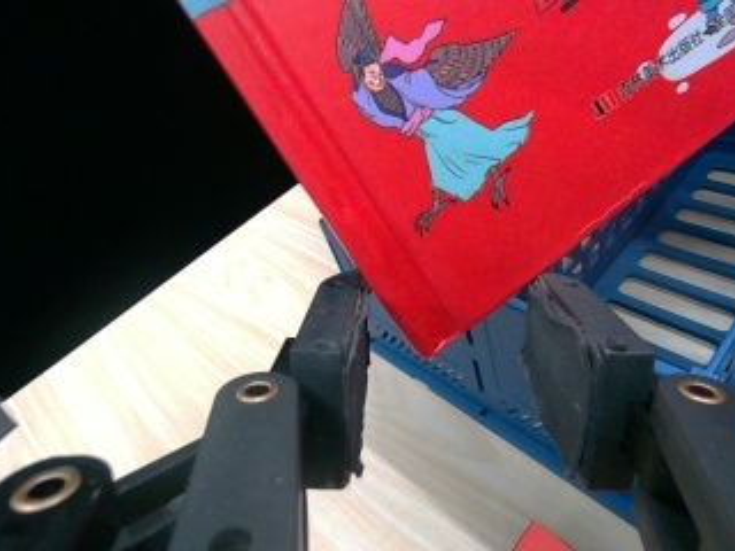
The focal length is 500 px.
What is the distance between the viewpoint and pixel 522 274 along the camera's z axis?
89mm

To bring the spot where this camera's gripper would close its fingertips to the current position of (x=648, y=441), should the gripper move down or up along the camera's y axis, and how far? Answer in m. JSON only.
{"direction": "down", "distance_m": 0.017}

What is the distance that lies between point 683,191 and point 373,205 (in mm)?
305

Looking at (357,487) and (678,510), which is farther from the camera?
(357,487)

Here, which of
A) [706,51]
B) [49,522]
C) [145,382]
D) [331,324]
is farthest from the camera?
[145,382]

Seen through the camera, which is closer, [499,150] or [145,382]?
[499,150]

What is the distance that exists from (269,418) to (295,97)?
0.049 meters

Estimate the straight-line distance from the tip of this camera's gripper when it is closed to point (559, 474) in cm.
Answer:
14.2

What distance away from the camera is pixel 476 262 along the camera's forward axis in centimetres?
8.8

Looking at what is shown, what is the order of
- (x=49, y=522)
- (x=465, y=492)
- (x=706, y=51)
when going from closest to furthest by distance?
(x=49, y=522) < (x=706, y=51) < (x=465, y=492)

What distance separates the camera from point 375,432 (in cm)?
25.4

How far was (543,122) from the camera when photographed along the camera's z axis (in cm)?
8.7

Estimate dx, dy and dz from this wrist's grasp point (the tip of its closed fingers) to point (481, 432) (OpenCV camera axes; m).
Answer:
(0.038, 0.069, 0.125)

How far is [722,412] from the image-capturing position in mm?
60

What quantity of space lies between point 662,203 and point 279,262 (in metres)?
0.270

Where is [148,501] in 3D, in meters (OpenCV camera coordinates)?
(-0.028, 0.029, 0.065)

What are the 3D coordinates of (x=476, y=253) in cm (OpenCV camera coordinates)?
(2.0, -0.4, 8.8)

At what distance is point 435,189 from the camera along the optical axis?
8.6cm

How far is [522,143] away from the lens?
0.086 metres

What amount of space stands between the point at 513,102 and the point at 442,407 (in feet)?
0.639

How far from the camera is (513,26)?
82 millimetres

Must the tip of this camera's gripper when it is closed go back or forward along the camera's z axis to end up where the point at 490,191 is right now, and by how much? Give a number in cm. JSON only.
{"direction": "back", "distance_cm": 2.5}

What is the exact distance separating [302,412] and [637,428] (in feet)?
0.155

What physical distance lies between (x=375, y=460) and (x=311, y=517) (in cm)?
3.8

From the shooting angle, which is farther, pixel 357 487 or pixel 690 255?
pixel 690 255

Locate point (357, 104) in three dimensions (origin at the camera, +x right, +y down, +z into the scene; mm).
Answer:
(-2, -28, 82)

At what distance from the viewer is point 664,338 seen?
23.9cm
